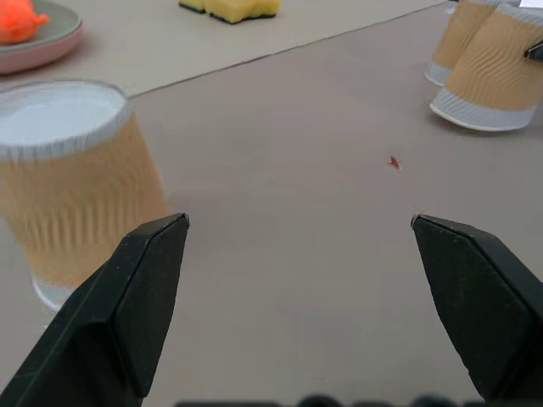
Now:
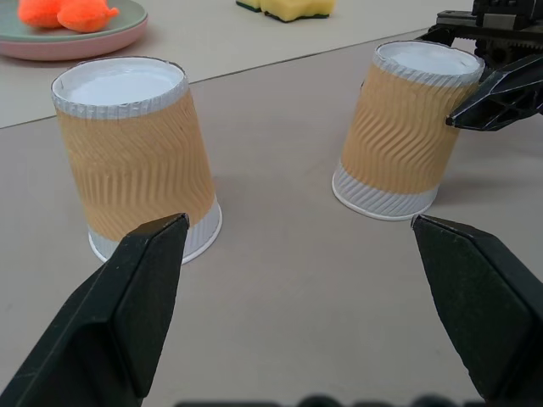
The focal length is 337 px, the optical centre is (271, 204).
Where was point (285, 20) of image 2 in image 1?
[231, 22]
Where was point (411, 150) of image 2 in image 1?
moved
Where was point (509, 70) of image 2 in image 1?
moved
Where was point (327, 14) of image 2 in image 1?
[274, 14]
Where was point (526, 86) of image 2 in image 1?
moved
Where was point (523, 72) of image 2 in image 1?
moved
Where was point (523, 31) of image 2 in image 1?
moved
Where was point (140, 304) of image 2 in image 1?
on the gripper
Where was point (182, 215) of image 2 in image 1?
on the gripper
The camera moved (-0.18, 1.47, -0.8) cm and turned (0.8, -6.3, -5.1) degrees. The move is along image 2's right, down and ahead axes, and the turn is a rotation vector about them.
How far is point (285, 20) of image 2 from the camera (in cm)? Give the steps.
Match in image 1: (231, 22)
Lens distortion: small
Corrected for the turn = (231, 22) rotated by (-0.8, 6.3, 5.1) degrees = (284, 28)
Shift in y = 28 - 20 = 8 px, too small to triangulate
Depth by eye ~ 50.2 cm
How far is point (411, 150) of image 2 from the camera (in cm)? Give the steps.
Match in image 1: it moved, so can't triangulate
Depth by eye ~ 20.7 cm
